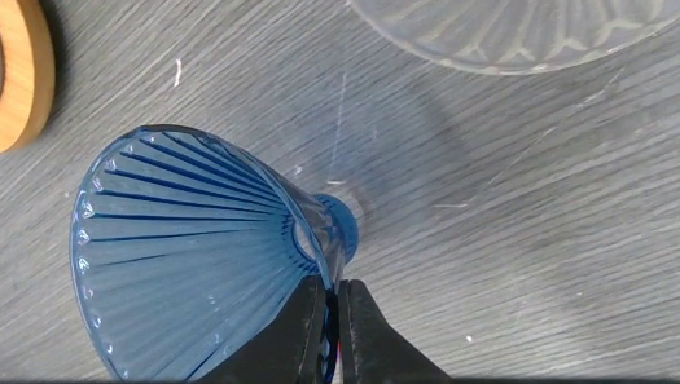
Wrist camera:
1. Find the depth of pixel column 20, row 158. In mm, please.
It's 315 mm away.
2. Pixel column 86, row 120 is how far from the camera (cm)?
About 28.5 cm from the camera.
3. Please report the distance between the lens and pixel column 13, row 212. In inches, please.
It's 12.9 in away.
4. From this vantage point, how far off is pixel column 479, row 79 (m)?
0.195 m from the camera.
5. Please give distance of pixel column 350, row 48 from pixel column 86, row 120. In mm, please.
Approximately 151 mm.
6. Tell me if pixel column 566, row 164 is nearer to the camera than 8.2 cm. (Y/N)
N
